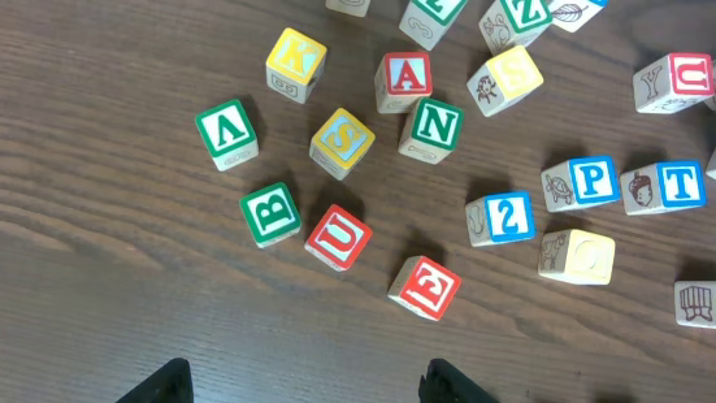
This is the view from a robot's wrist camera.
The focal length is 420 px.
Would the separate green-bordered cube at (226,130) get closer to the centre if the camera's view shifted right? no
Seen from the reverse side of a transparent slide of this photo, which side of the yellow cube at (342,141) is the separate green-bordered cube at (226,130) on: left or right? right
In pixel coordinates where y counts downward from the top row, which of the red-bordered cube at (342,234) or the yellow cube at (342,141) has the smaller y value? the yellow cube
